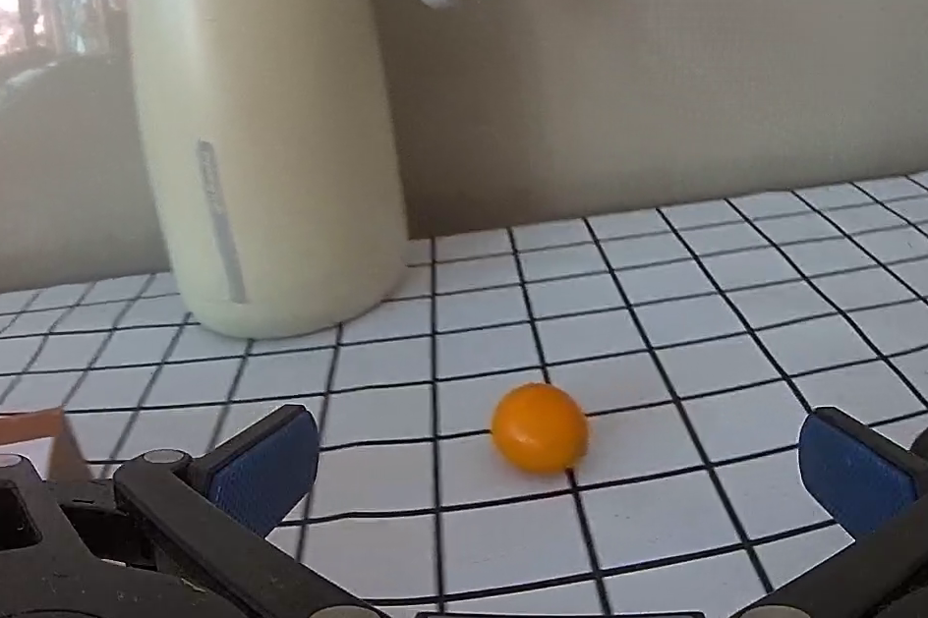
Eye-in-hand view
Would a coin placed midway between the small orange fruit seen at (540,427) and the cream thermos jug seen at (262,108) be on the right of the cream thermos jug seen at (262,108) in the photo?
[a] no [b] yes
[b] yes
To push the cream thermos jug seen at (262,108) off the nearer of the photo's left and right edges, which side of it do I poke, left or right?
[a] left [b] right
[b] right
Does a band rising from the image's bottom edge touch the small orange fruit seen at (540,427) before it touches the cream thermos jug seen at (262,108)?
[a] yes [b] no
[a] yes
